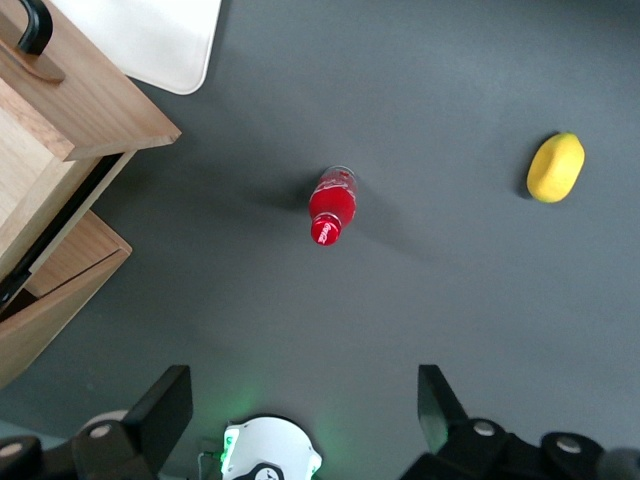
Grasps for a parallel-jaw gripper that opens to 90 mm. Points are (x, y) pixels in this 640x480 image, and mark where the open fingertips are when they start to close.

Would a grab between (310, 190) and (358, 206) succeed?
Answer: No

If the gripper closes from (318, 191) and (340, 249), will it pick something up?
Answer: Yes

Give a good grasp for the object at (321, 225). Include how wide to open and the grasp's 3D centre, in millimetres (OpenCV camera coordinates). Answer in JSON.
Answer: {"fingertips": [[303, 215], [351, 229]], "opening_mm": 50, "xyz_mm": [3, -18, 391]}

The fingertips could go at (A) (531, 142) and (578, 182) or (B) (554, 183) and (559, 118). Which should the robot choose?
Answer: A

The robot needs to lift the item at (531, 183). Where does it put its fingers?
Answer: [[527, 197], [583, 139]]

